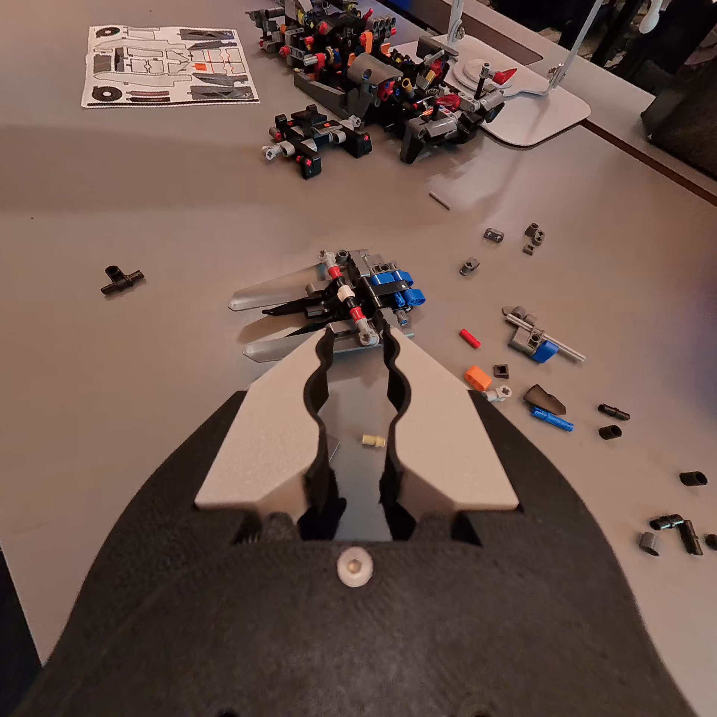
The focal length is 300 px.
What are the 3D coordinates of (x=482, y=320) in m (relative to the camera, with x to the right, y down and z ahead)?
(0.086, -0.026, 0.209)

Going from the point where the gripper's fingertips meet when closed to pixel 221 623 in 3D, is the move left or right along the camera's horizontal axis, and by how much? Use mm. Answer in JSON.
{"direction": "left", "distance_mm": 20}

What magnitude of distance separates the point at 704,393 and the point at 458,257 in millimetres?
188

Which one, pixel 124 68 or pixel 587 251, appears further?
pixel 124 68

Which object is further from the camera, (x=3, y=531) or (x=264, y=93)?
(x=264, y=93)

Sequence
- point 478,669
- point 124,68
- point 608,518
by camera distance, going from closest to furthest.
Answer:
1. point 478,669
2. point 608,518
3. point 124,68

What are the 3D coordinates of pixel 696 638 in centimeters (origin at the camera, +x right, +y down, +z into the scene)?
(15.7, 13.0, 14.0)

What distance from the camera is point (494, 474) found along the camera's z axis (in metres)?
0.069

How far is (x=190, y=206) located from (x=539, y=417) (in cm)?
28.0

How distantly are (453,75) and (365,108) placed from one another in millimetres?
174

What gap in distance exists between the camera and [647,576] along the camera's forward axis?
149 millimetres

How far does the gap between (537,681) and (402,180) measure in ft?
0.998

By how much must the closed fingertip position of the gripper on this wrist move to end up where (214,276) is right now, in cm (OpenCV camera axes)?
(-9.6, -4.0, 4.8)

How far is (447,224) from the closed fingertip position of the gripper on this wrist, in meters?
0.155

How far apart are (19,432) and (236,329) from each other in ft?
0.365

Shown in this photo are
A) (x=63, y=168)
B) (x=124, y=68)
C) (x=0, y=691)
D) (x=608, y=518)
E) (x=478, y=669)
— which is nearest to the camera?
(x=478, y=669)

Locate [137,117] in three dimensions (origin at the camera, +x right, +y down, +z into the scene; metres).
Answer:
(-0.194, -0.212, 0.264)

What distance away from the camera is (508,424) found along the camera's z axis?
8.2 cm

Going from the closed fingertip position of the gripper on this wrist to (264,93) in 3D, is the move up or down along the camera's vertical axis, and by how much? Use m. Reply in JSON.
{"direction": "up", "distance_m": 0.252}

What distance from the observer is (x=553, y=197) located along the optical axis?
28.2 centimetres

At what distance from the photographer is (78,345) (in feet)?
0.554

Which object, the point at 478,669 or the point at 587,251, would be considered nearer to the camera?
the point at 478,669

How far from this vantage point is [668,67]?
0.835 meters

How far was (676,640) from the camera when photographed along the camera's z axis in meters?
0.138

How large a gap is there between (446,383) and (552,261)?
213mm

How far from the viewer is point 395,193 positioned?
25.9 centimetres

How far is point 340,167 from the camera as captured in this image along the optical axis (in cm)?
26.6
